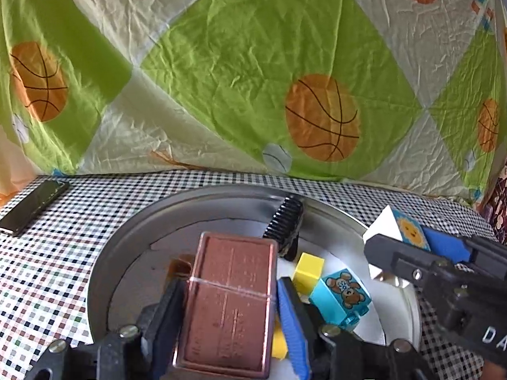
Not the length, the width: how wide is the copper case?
My estimate is 4.2 centimeters.

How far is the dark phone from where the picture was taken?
It's about 35.6 centimeters away.

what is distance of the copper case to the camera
About 10.3 centimeters.

